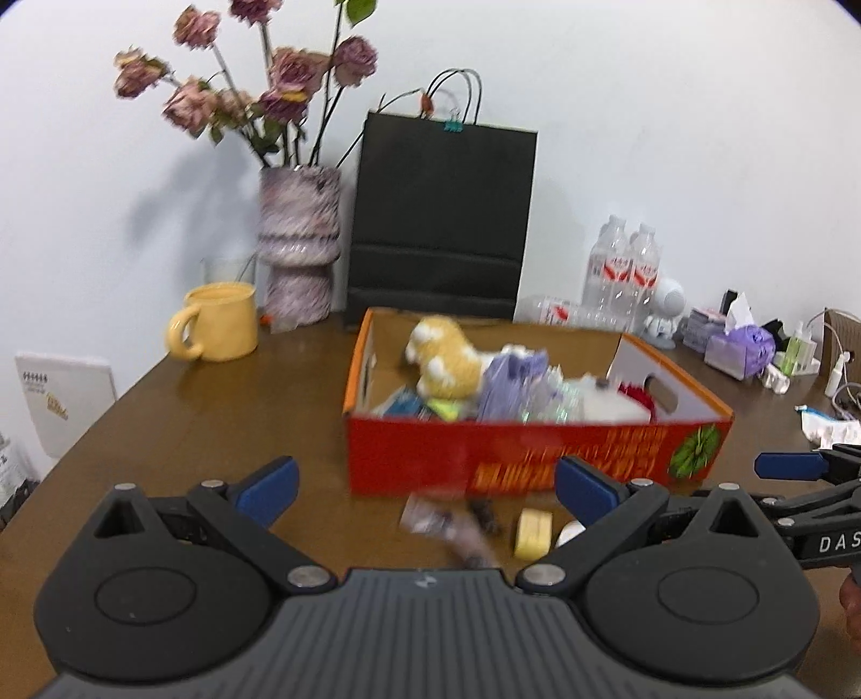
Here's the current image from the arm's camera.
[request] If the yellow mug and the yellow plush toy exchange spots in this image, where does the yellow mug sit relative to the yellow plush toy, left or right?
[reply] right
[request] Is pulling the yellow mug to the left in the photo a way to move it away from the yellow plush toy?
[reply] yes
